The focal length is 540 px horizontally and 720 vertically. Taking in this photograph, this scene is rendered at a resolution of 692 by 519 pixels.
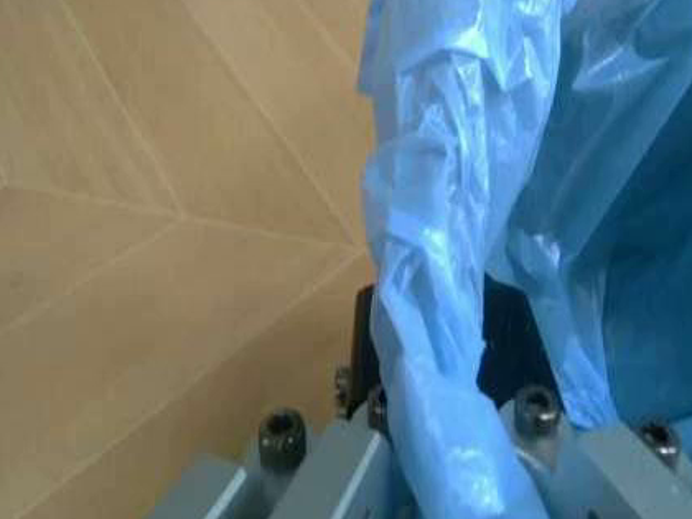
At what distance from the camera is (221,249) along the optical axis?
0.597 meters

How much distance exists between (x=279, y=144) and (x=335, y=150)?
69 mm

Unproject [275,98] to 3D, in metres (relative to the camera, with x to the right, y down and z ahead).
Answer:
(-0.091, -0.158, 0.709)

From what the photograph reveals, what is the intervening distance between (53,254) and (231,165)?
0.200 m

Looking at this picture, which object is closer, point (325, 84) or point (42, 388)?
point (42, 388)

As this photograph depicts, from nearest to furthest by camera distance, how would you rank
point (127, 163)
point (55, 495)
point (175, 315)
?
1. point (55, 495)
2. point (175, 315)
3. point (127, 163)

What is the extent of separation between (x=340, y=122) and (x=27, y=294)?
0.376 meters

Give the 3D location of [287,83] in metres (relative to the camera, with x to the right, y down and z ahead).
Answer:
(-0.078, -0.176, 0.724)

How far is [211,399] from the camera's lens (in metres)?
0.518

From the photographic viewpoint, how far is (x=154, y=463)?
0.487m

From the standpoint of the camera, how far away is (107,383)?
1.707 feet

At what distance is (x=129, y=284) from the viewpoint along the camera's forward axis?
0.571 metres

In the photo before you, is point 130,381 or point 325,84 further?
point 325,84

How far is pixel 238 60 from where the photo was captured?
29.06 inches

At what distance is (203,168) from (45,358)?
0.739 feet

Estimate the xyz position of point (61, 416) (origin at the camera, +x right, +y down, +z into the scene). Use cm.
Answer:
(-25.8, 10.7, 50.4)

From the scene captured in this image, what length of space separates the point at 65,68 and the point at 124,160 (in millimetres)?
151

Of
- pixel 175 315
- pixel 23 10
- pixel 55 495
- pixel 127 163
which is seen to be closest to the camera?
pixel 55 495

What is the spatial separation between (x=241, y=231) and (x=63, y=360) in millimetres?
197

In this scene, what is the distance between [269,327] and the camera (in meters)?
0.557

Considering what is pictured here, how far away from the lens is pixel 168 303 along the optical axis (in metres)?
0.562

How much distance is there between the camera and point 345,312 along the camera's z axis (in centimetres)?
56.7

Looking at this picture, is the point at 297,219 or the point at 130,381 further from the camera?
the point at 297,219
